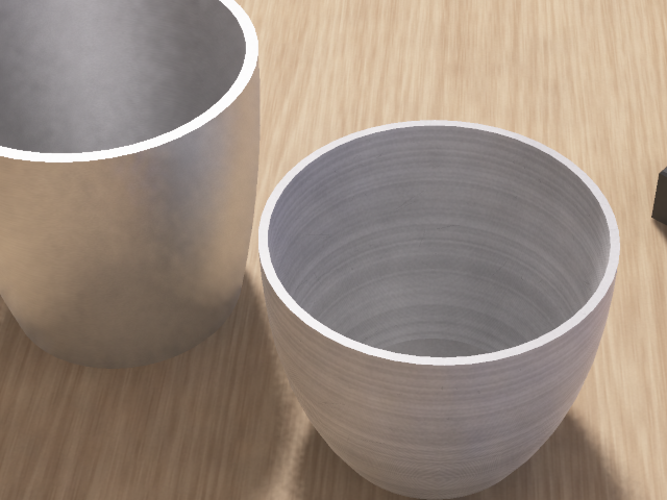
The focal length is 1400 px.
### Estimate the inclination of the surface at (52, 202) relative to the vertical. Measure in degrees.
3

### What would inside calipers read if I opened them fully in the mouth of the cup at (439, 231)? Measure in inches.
3

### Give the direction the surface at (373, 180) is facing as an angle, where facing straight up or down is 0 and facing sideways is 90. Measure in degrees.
87

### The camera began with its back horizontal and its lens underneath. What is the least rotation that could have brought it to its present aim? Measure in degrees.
47

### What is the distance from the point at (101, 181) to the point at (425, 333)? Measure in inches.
4

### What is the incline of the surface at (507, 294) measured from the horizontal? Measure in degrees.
70

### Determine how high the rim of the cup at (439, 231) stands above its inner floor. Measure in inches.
3

